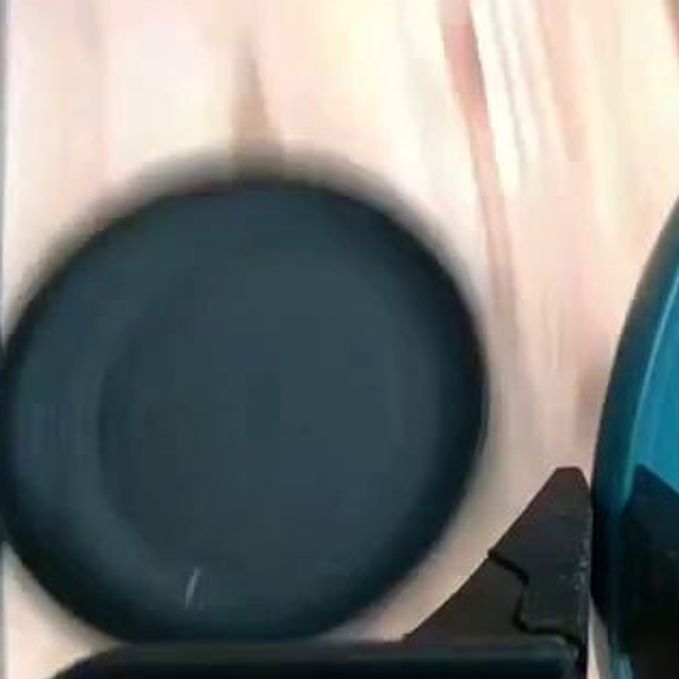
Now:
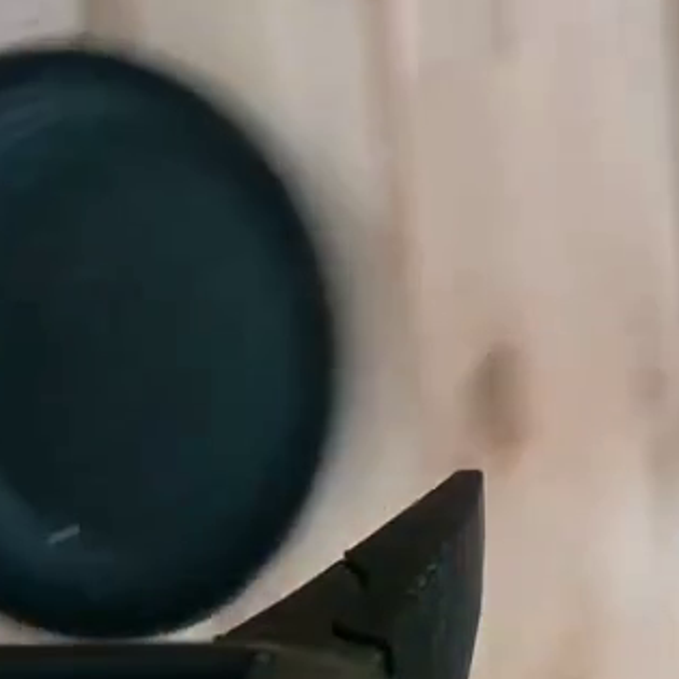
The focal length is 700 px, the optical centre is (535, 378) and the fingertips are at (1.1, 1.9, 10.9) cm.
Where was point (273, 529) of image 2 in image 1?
[416, 552]
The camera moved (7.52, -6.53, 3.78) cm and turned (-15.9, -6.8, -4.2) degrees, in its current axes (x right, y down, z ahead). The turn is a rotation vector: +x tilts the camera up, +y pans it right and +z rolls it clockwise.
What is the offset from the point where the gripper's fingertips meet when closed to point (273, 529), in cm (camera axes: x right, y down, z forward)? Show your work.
Match in image 1: (416, 552)
Lens distortion: small
Without the rotation = (416, 552) rotated by (15.9, 6.8, 4.2) degrees = (498, 348)
Disparity in x = 498 − 273 = 225 px
Pixels from centre = 498 − 535 = -37 px
Depth = (focal length × move right − pixels from centre × move ahead) ÷ disparity = (700 × 7.52 − (-37) × 3.78) ÷ 225 = (5264 − (-139.86)) ÷ 225 = 5403.86 ÷ 225 = 24.0 cm
Right of the camera = (x − centre x) × depth ÷ focal length = (273 − 535) × 24.0 ÷ 700 = -9.0 cm
Down from the camera = (y − centre y) × depth ÷ focal length = (529 − 378) × 24.0 ÷ 700 = 5.2 cm
From the fingertips = (right, down, depth) − fingertips = (-9.0, 5.2, 24.0) − (1.1, 1.9, 10.9) = (-10.1, 3.3, 13.1) cm
Between the fingers? no
